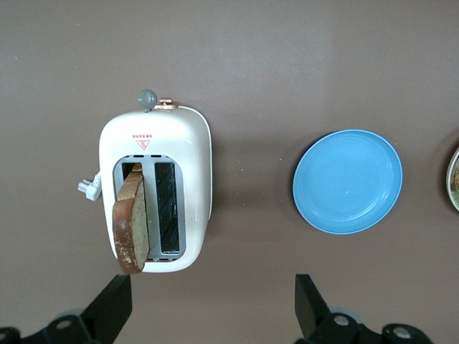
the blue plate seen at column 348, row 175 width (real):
19.8 cm.
